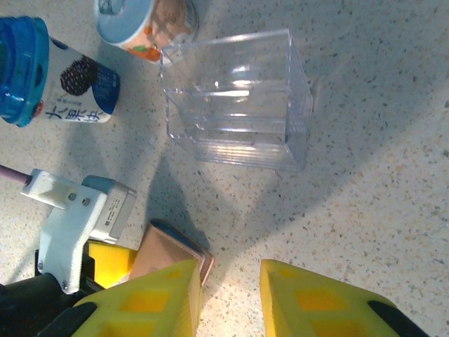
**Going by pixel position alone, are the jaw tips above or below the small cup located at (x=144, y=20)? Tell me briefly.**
The jaw tips appear below the small cup located at (x=144, y=20) in the image.

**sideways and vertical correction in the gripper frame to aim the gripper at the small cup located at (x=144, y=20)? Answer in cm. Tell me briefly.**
Shift 6.8 cm left and 8.4 cm up.

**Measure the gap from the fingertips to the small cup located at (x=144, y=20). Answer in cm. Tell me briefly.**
I estimate 21.3 cm.

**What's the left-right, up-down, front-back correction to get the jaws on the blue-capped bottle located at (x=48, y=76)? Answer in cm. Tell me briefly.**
Estimate: 16.3 cm left, 4.0 cm up and 19.0 cm forward.

